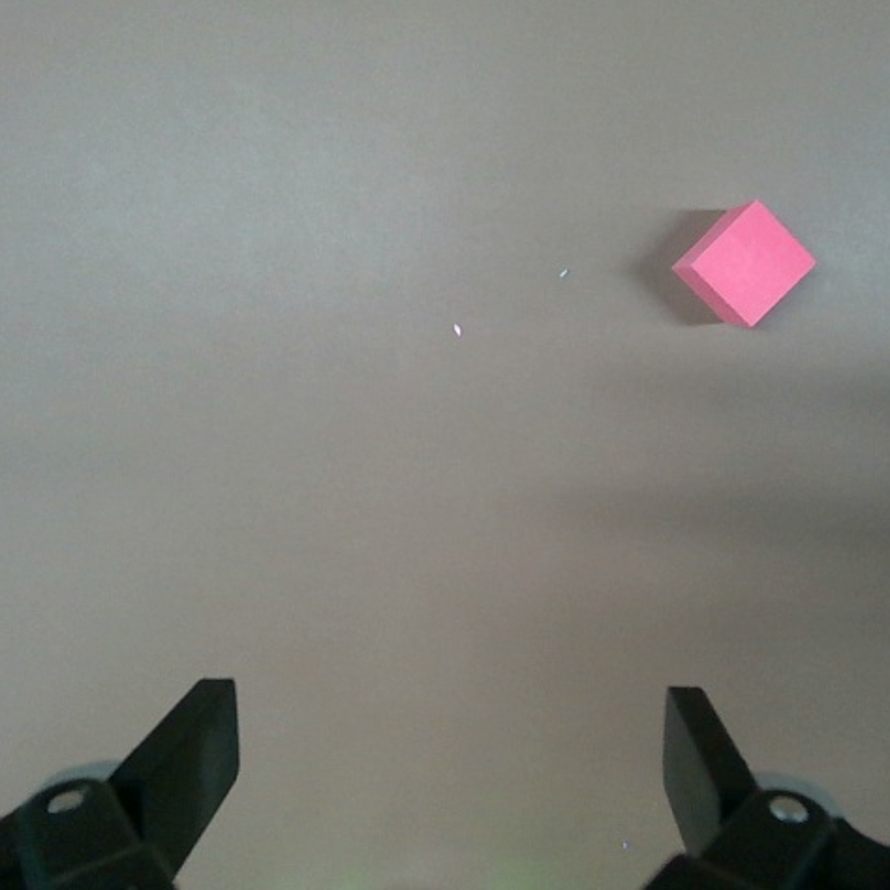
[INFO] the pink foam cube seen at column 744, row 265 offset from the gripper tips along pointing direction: 33.7cm
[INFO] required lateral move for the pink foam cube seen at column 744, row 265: right
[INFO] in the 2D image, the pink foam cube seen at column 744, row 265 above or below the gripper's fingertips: above
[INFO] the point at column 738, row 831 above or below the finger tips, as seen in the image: below
